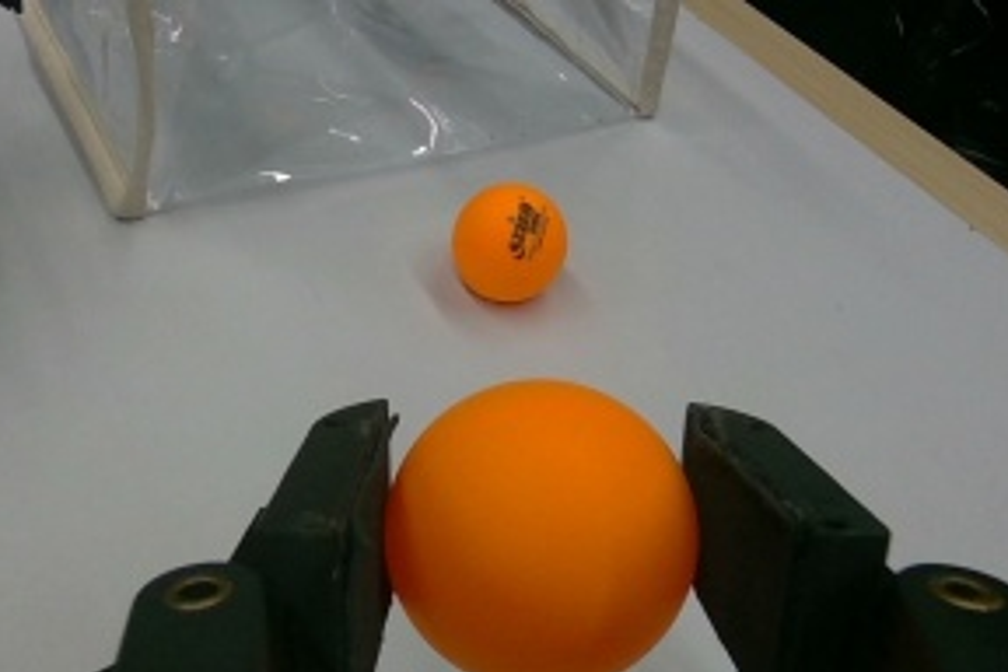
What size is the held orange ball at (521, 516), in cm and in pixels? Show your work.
Real size ≈ 3.6 cm
Edge pixels: (431, 426), (651, 646)
Size in pixels = sqrt((651 - 431)^2 + (646 - 426)^2) = 311 px
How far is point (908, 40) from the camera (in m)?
1.51
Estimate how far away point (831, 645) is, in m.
0.07
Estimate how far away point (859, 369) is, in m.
0.28
